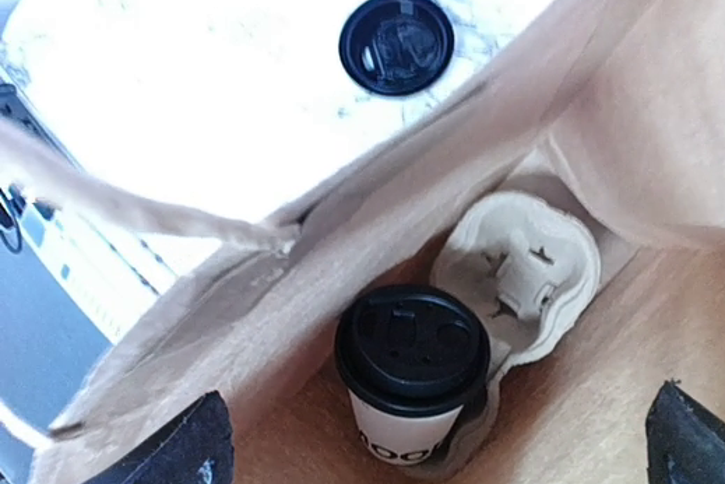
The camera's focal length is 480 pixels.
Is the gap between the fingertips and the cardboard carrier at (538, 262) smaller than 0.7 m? yes
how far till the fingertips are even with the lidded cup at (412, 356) 11.7 cm
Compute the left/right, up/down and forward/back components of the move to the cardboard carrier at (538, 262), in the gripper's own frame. right by 7.7 cm, down by 12.0 cm and forward by 22.8 cm
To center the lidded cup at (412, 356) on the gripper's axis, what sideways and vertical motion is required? left by 1.2 cm and down by 10.1 cm
